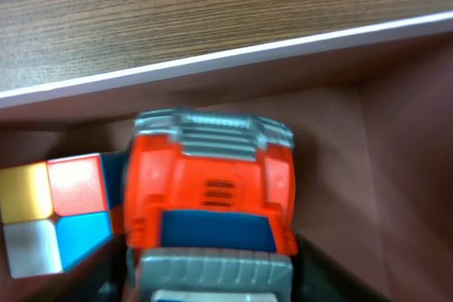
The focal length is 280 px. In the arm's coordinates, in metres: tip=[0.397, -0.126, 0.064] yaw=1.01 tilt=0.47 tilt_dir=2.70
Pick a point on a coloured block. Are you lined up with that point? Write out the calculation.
Coloured block: at (21, 181)
Where the gripper would land: (206, 246)
Error right in the picture ≈ -0.081 m
Error up in the picture ≈ 0.019 m
Picture right, in the arm's axes = (cos(yaw), sin(yaw)) = (cos(1.01), sin(1.01)) = (0.532, 0.847)
Picture up, in the arm's axes = (-sin(yaw), cos(yaw)) = (-0.847, 0.532)
Move = error right * picture right + error up * picture up = -0.081 * (0.532, 0.847) + 0.019 * (-0.847, 0.532) = (-0.059, -0.058) m
New position = tip + move = (0.397, -0.126) + (-0.059, -0.058) = (0.338, -0.184) m
Distance to move = sqrt((-0.059)^2 + (-0.058)^2) = 0.083 m
Lined up (within 0.02 m)? 0.083 >= 0.02, so no
